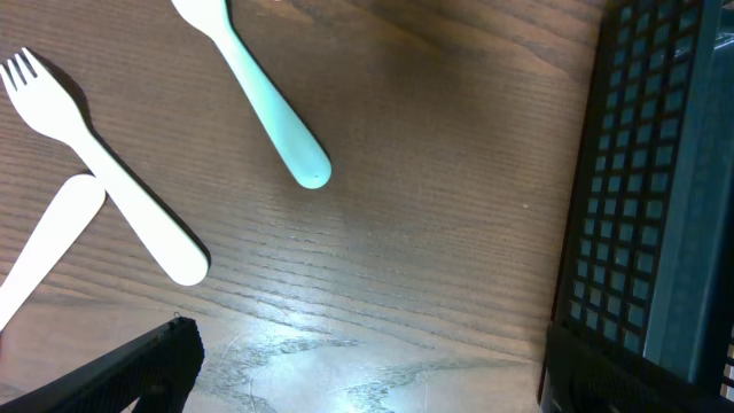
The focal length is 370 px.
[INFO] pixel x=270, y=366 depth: 22.4 centimeters
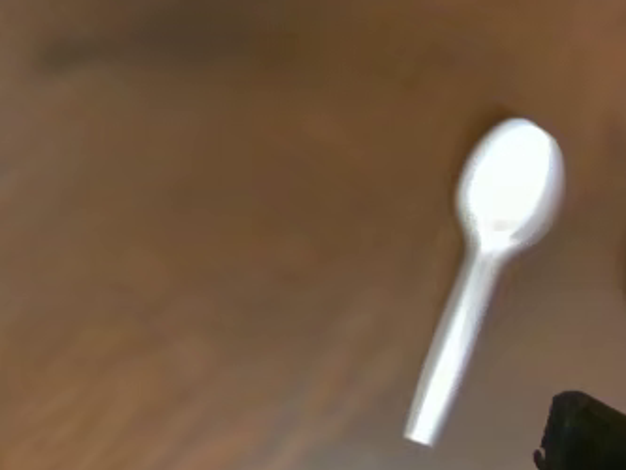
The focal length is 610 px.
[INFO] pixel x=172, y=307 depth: 33.8 centimeters
